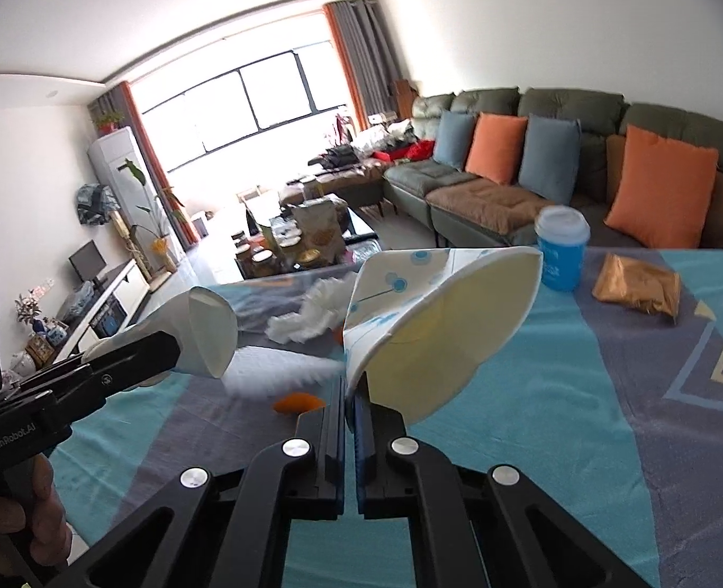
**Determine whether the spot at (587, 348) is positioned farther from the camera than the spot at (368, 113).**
No.

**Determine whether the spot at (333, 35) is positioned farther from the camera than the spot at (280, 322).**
Yes.

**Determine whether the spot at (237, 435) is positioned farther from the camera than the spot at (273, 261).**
No.

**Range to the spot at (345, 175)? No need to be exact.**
Around 2.5 meters.

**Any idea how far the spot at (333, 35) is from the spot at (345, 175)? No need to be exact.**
Around 2.2 meters.

